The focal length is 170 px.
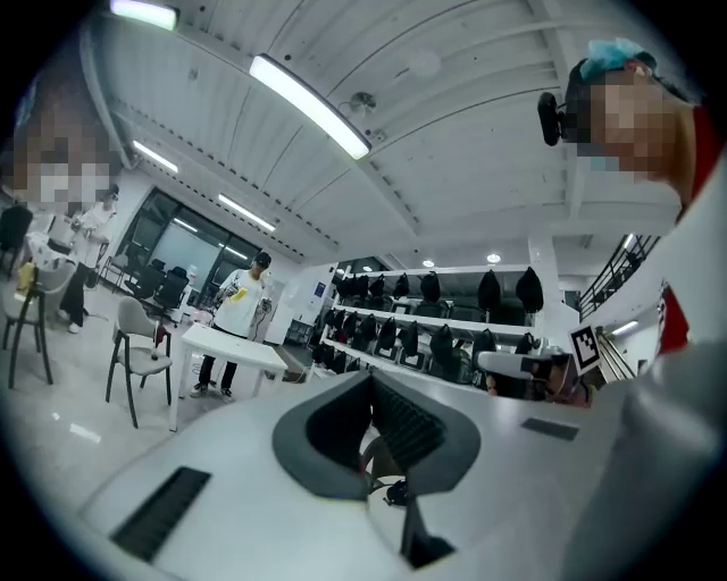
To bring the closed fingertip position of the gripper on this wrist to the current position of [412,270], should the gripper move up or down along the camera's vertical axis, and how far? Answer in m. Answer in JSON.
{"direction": "up", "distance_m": 0.218}

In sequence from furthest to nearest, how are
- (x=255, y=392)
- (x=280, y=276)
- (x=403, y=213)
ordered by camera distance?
(x=280, y=276), (x=403, y=213), (x=255, y=392)

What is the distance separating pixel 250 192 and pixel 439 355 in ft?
11.599

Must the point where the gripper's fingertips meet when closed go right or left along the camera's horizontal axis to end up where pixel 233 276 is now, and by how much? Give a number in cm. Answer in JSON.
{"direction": "left", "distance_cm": 143.8}

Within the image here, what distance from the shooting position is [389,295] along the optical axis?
6.221 ft

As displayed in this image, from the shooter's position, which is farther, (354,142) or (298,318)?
(298,318)

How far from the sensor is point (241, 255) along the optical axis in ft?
13.074

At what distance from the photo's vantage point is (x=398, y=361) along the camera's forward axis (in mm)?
1511

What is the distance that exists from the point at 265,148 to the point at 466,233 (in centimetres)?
286.0

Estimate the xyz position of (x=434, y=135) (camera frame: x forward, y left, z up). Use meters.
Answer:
(1.170, -0.600, 1.365)

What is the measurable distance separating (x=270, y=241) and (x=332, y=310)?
11.848ft

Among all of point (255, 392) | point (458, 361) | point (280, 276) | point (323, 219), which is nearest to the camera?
point (458, 361)

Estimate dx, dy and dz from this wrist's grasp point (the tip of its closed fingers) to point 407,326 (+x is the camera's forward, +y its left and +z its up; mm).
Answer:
(1404, -356, -290)

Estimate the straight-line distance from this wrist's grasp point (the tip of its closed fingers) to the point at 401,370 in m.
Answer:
1.265

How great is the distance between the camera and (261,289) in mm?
1743

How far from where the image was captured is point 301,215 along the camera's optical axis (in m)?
2.955

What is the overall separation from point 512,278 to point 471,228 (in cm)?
127.8

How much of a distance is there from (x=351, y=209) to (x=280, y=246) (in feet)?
9.787

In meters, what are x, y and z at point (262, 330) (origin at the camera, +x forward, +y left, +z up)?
(3.896, 2.627, -1.072)

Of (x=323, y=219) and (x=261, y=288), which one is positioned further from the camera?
(x=323, y=219)

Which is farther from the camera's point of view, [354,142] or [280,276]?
[280,276]

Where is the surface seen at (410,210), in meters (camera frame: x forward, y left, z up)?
(2.182, -0.592, 1.063)

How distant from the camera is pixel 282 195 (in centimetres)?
251.8

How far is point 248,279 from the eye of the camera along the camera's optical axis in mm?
1623

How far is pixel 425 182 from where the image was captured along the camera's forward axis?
1.693m

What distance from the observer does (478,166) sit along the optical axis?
4.200ft

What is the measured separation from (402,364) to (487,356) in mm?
1400
